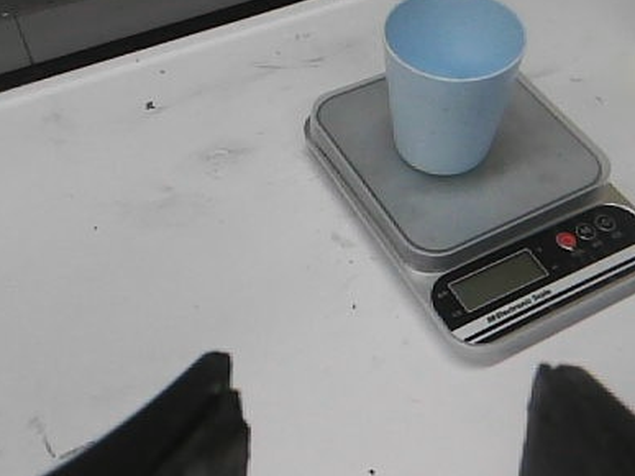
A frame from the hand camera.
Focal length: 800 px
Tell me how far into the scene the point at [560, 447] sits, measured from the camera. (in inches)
4.1 inches
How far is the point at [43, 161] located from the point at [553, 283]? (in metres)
0.327 metres
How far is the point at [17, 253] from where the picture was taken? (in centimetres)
48.8 centimetres
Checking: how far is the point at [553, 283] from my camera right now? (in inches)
17.0 inches
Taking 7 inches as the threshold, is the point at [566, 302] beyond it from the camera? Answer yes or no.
Yes
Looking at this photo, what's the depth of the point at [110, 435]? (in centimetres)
9.4 centimetres
